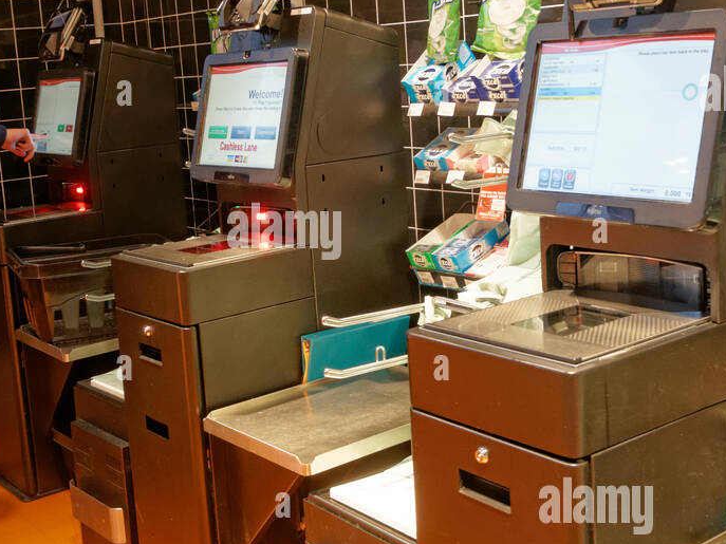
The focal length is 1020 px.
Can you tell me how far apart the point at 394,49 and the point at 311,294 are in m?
0.82

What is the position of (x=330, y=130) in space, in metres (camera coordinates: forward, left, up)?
(2.93, 0.10, 0.41)

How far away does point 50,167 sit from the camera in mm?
4399

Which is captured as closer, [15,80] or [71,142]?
[71,142]

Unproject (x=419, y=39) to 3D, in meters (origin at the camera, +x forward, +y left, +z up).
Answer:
(3.25, -0.17, 0.73)

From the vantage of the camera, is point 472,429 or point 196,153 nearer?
point 472,429

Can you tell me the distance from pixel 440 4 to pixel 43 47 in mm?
2089

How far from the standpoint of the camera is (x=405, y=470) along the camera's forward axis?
2.48 meters

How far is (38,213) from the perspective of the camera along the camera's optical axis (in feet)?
13.1

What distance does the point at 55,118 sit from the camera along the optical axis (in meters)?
4.20

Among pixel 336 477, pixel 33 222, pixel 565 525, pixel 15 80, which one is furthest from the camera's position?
pixel 15 80

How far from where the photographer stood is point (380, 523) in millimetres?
2216

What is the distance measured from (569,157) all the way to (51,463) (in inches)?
109

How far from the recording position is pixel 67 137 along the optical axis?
409 cm

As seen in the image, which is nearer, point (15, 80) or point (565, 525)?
point (565, 525)

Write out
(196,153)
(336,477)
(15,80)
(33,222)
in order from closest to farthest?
(336,477) → (196,153) → (33,222) → (15,80)

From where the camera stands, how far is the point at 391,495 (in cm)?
233

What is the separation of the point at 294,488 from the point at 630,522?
1187 mm

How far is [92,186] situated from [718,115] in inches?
111

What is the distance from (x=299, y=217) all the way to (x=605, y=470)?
4.70 feet

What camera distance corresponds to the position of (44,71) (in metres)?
4.36

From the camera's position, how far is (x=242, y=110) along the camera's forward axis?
9.98 feet

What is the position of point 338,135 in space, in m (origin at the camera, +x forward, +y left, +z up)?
(2.96, 0.07, 0.39)
